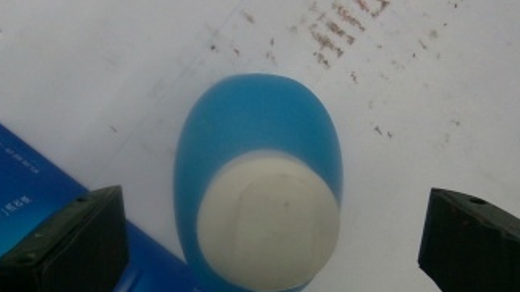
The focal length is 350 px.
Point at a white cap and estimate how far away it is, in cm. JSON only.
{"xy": [267, 222], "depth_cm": 7.0}
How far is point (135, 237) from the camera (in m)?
0.263
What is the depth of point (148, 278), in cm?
23.2
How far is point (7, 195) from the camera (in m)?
0.198
